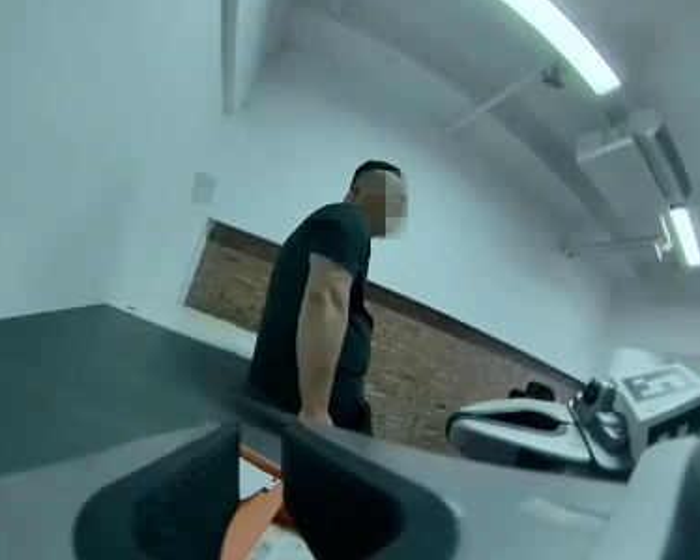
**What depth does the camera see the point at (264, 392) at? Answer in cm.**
I'd estimate 75.6 centimetres.

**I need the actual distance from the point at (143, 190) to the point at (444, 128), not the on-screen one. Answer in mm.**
Close to 2460 millimetres.

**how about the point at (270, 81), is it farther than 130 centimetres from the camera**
yes

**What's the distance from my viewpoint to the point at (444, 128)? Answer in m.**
It's 2.424 metres away.

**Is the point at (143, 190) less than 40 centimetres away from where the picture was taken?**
no

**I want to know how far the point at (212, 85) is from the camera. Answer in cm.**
It's 114.1 centimetres away.

